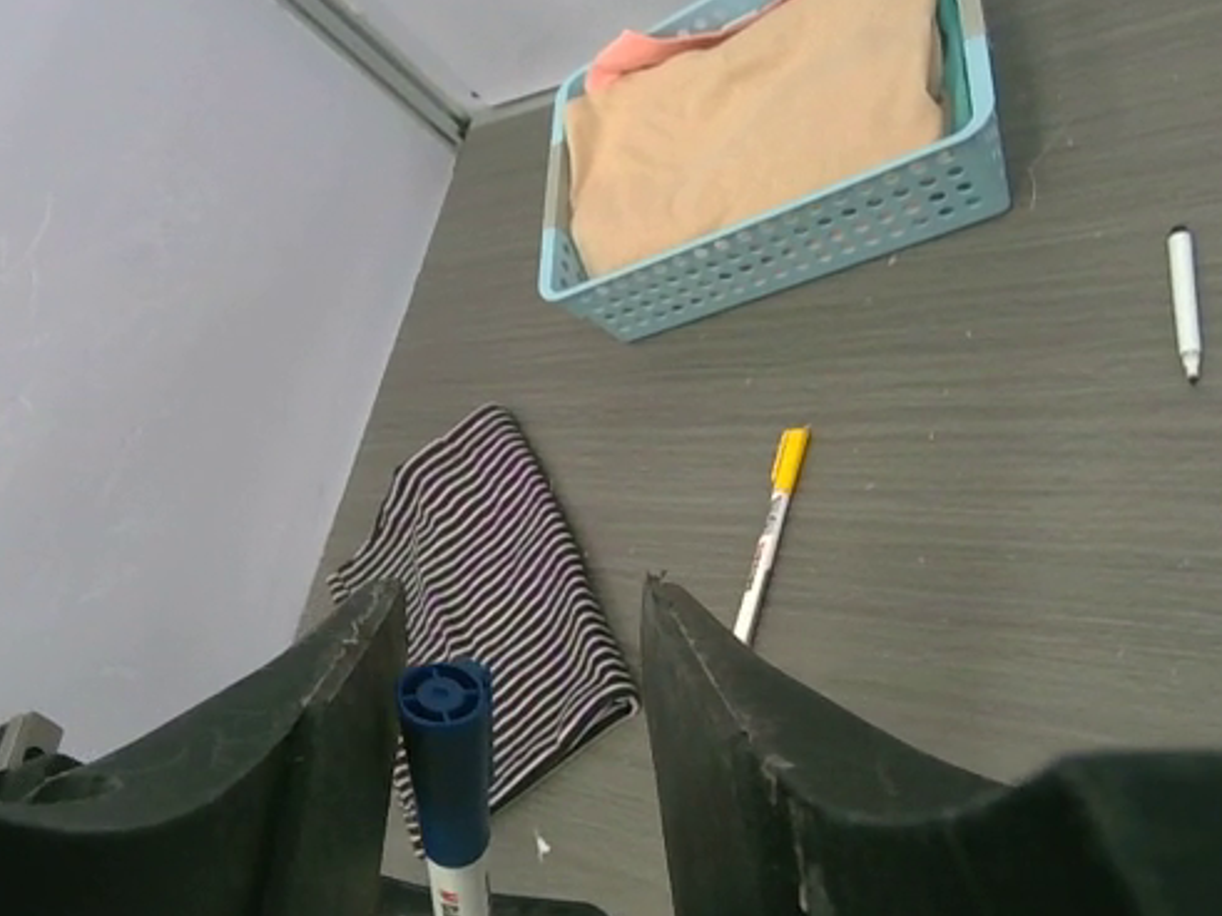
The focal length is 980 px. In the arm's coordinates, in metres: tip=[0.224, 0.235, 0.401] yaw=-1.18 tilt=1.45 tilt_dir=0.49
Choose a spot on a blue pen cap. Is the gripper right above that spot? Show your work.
Blue pen cap: pixel (446, 698)
Spot straight below the gripper: (1103, 893)
Gap right in the picture ≈ 0.001 m
Gap up in the picture ≈ -0.020 m (measured in the arm's xy plane; from this camera angle, the point appears above the landing spot)
Picture right, in the arm's axes = (cos(yaw), sin(yaw)) = (cos(-1.18), sin(-1.18)) = (0.381, -0.925)
Picture up, in the arm's axes = (-sin(yaw), cos(yaw)) = (0.925, 0.381)
Move = gap right × picture right + gap up × picture up = 0.001 × (0.381, -0.925) + (-0.020) × (0.925, 0.381) = (-0.018, -0.009) m
Target = tip + move = (0.224, 0.235) + (-0.018, -0.009) = (0.206, 0.226) m
Length of the move = √((-0.018)² + (-0.009)²) = 0.02012 m
Lined up (within 0.02 m)? 0.02012 ≥ 0.02, so no
